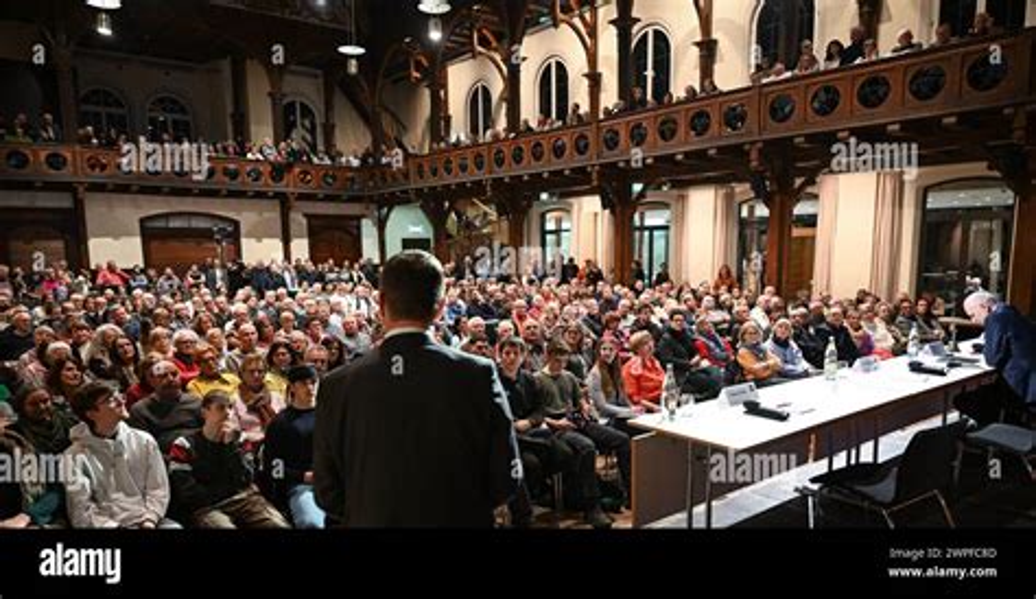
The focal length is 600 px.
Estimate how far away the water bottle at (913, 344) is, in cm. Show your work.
Edges: (916, 324), (912, 359)
True span ≈ 31.2 cm
Apparent span = √((916 - 912)² + (359 - 324)²) = 35 px
Depth = focal length · true span / apparent span = 600 · 31.2 / 35 = 534.9 cm
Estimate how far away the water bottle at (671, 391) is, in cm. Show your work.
Edges: (670, 363), (670, 420)
True span ≈ 33.9 cm
Apparent span = 420 - 363 = 57 px
Depth = focal length · true span / apparent span = 600 · 33.9 / 57 = 356.8 cm
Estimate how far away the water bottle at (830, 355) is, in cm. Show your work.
Edges: (832, 335), (829, 379)
True span ≈ 32.4 cm
Apparent span = √((832 - 829)² + (379 - 335)²) = 44 px
Depth = focal length · true span / apparent span = 600 · 32.4 / 44 = 441.8 cm
